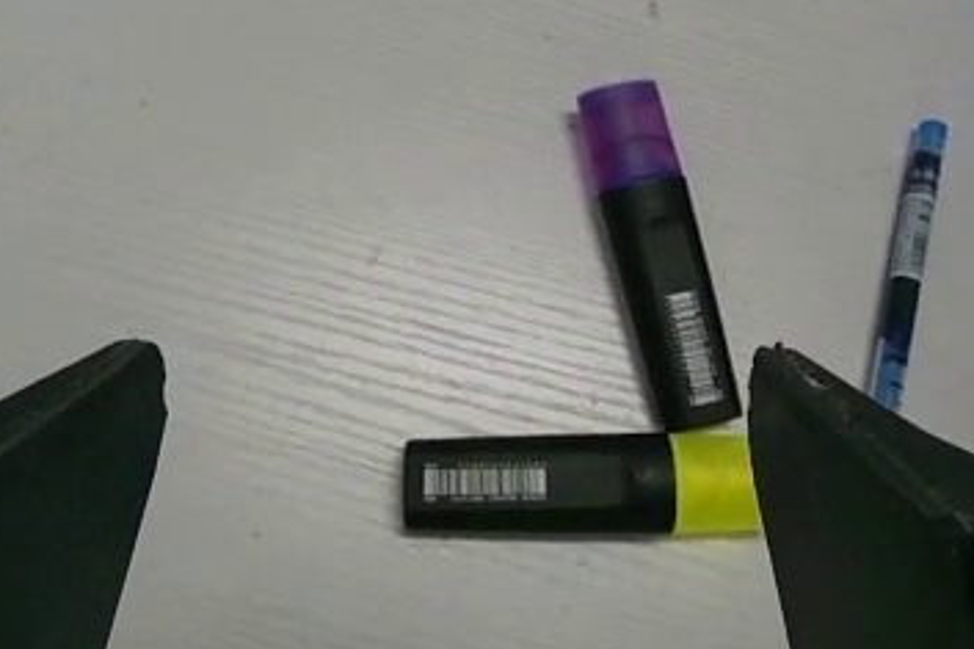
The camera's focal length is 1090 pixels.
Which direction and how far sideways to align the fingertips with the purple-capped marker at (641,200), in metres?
right by 0.049 m
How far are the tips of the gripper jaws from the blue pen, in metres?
0.225 m
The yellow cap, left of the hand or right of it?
right
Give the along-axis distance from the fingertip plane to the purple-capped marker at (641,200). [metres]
0.128 m
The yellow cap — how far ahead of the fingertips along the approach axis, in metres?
0.055 m
